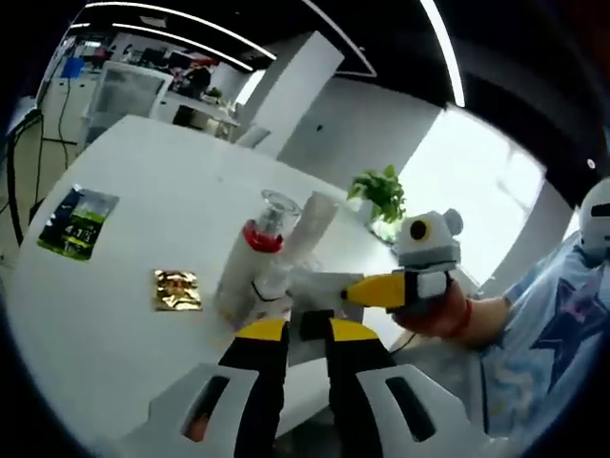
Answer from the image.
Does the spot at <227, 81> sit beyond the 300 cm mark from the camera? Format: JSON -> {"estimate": true}
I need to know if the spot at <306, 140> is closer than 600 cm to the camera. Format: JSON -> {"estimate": true}
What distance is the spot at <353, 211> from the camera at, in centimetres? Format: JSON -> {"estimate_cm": 126.8}
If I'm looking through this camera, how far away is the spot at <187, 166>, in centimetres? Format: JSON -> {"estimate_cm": 49.7}
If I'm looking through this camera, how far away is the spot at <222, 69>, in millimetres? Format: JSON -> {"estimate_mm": 3384}
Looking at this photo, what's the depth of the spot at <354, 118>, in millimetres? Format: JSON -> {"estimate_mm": 2987}
